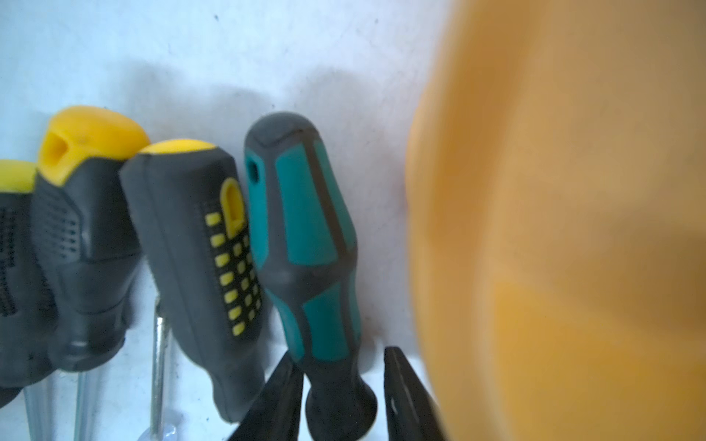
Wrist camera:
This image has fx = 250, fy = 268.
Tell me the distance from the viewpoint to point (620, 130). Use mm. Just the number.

73

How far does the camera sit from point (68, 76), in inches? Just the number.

3.1

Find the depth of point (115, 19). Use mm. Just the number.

74

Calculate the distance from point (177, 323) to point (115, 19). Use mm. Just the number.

87

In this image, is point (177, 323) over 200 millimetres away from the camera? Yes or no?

No

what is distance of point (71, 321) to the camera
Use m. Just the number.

0.081

